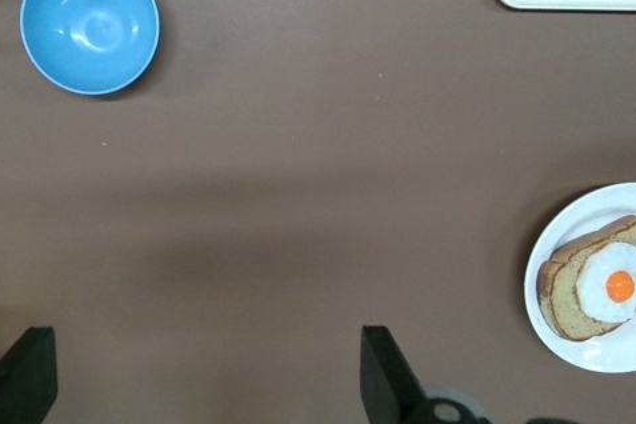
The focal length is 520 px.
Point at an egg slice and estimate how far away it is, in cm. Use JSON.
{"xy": [616, 276], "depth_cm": 54.6}
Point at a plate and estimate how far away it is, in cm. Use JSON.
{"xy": [631, 348], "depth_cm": 58.2}
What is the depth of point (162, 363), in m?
0.60
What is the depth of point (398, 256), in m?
0.58
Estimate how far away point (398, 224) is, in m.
0.58
